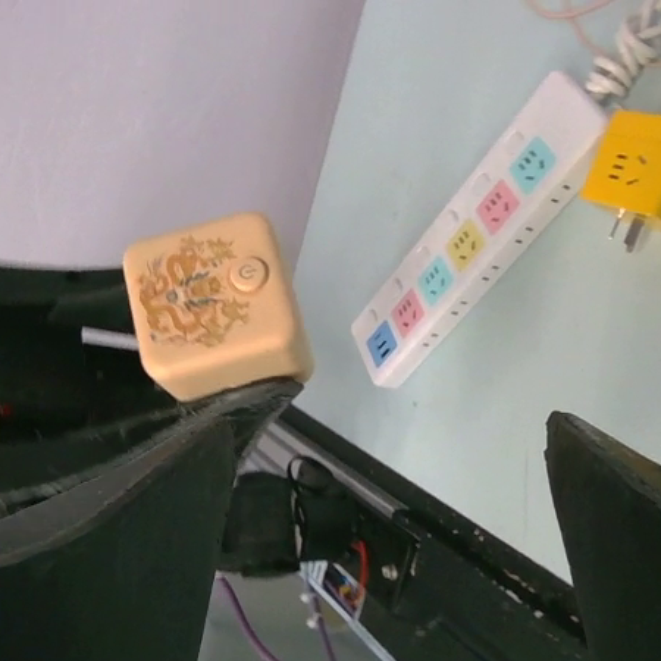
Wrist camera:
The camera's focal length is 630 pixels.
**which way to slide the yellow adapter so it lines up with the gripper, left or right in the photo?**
Left

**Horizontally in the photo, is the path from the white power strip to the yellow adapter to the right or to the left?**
Right

